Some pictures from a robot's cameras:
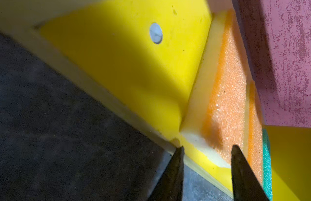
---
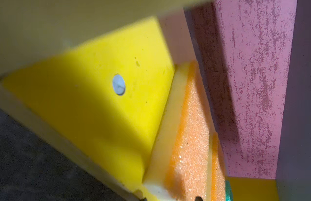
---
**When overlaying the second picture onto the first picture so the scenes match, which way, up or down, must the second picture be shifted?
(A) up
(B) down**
(A)

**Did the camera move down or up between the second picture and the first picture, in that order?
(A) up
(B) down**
(B)

